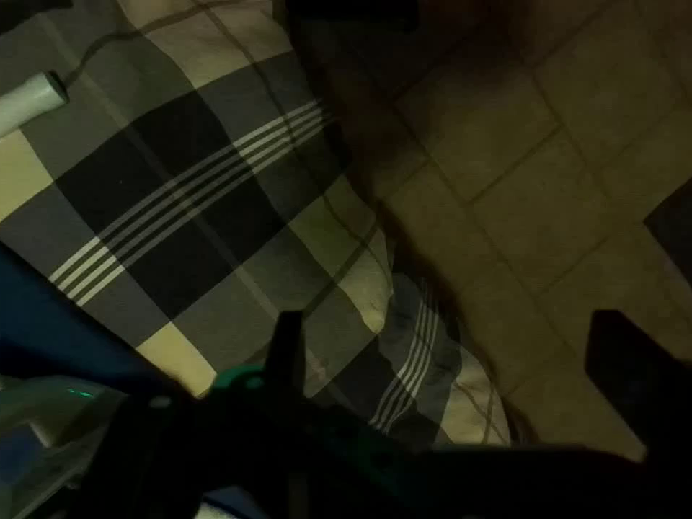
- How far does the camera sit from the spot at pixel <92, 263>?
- About 1.5 feet.
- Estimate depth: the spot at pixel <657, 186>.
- Roughly 4.3 feet from the viewpoint.
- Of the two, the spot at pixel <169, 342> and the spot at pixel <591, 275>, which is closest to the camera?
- The spot at pixel <169, 342> is nearer the lens.
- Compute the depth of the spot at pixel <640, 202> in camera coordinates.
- About 4.3 feet from the camera.
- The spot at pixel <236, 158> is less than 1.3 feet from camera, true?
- No
